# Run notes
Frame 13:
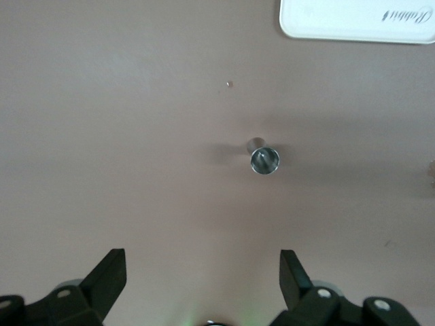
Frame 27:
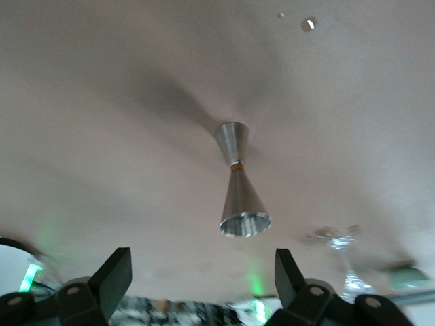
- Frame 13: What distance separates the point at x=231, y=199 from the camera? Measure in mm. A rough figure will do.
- 574 millimetres
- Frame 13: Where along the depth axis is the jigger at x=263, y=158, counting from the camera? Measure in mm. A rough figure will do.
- 433 millimetres
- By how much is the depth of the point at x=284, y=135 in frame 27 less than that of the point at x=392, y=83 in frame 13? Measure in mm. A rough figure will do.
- 192 millimetres
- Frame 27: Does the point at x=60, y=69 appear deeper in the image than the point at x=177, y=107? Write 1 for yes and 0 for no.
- 0
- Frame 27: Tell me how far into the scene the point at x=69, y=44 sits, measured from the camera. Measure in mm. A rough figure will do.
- 206 millimetres
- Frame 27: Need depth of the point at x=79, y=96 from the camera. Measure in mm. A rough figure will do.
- 245 millimetres
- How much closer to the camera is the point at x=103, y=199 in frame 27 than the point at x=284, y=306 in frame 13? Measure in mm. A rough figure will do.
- 262 millimetres
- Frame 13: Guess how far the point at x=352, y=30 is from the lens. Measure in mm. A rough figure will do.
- 482 millimetres
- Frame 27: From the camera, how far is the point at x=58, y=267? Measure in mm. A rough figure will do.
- 604 millimetres
